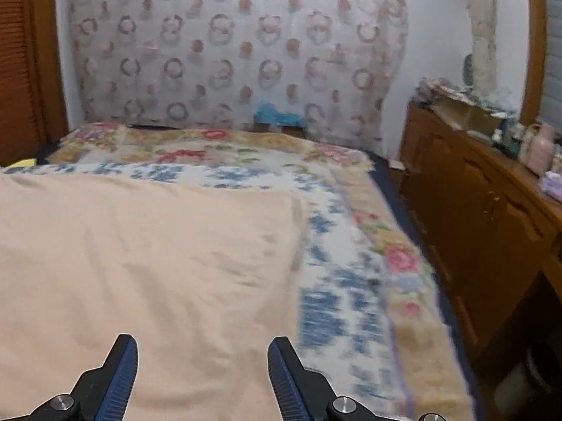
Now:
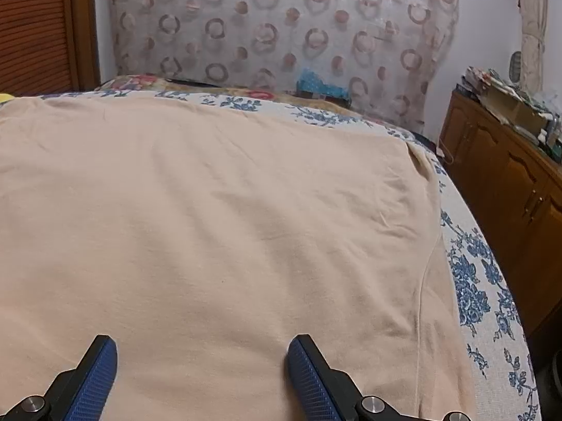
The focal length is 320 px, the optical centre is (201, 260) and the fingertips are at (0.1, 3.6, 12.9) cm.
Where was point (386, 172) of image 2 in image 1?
[265, 225]
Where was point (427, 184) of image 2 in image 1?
[293, 235]
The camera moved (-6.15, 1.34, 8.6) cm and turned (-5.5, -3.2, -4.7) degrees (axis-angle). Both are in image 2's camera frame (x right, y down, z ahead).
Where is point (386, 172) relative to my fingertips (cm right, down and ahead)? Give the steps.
In image 1: (265, 225)
Lens distortion: too large to triangulate
Estimated depth ≈ 21.3 cm
Right of the camera ≈ 14.5 cm
Down from the camera ≈ -7.0 cm
From the fingertips = (right, down, depth) − fingertips = (14.5, -7.0, 21.3) − (0.1, 3.6, 12.9) = (14.4, -10.6, 8.4) cm
Would the fingertips close on that exact spot? no
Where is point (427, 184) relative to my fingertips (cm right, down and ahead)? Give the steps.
In image 1: (293, 235)
Lens distortion: too large to triangulate
Estimated depth ≈ 18.5 cm
Right of the camera ≈ 16.4 cm
Down from the camera ≈ -5.5 cm
From the fingertips = (right, down, depth) − fingertips = (16.4, -5.5, 18.5) − (0.1, 3.6, 12.9) = (16.3, -9.1, 5.6) cm
Would the fingertips close on that exact spot? no
